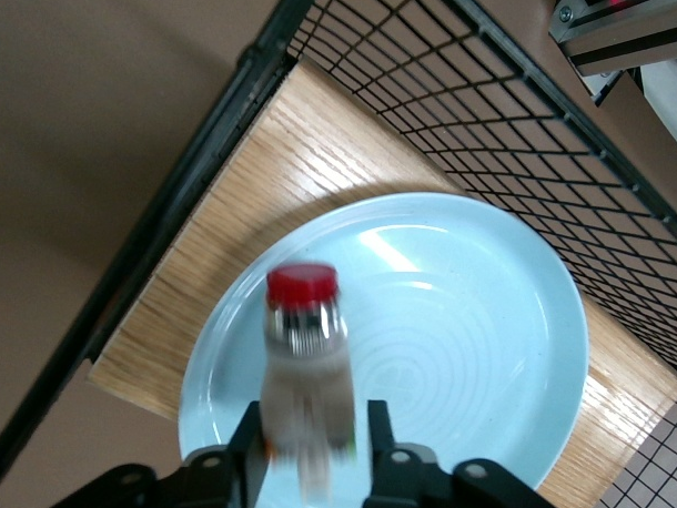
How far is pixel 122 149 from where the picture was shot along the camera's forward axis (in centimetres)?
29.8

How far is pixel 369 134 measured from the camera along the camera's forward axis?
17.7cm

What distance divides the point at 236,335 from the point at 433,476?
9.3cm

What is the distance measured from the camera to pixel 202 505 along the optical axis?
9.0 centimetres

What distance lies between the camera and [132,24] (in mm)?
283

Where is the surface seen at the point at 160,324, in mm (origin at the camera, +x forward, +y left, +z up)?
(172, 71, -28)

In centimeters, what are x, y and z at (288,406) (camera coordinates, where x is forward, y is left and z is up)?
(12.3, 1.5, -4.4)

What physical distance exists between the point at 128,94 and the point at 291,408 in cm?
26.0

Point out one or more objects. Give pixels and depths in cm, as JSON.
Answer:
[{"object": "red button", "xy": [302, 284], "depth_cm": 12.9}, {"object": "plate", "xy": [464, 324], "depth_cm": 20.2}]

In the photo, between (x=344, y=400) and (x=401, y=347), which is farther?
(x=401, y=347)

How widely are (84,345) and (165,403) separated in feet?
0.30

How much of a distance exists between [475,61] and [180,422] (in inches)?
6.09

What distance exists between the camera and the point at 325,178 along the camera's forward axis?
0.17 meters

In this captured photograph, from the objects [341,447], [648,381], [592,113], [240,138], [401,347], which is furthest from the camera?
[592,113]

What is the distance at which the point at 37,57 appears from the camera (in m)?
0.28

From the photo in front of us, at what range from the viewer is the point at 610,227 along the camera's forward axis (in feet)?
0.45

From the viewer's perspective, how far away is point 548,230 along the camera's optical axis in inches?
7.08

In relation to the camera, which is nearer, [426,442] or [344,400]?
[344,400]
